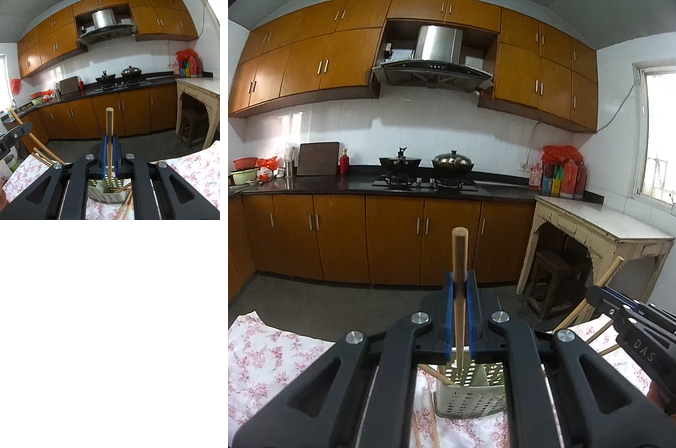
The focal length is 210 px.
Give me the depth of the cream side table at (x=604, y=224). Roughly is fine.
0.9 m
Could you check which is nearer to the camera, the wooden chopstick at (x=460, y=254) or the perforated metal utensil holder at (x=470, y=397)?
The wooden chopstick
How far is the spot at (x=342, y=328) from where the picture was taken? Roughly is fine.
1.1 m
In this picture, how far from the camera is the black counter at (x=356, y=184)? Roughly is fine.
1.4 m
Estimate how far the cream side table at (x=604, y=224) lies from the black counter at (x=356, y=184) in the physical scene. Roughly is fine.
1.5 m
Tell me the distance from the camera to the spot at (x=382, y=56). Roughly is fine.
1.3 m
Could you estimate how far the spot at (x=530, y=126) is from the camera? Roughly is fine.
1.8 m
The spot at (x=492, y=263) or the spot at (x=294, y=204): which one is farther away from the camera?
The spot at (x=492, y=263)
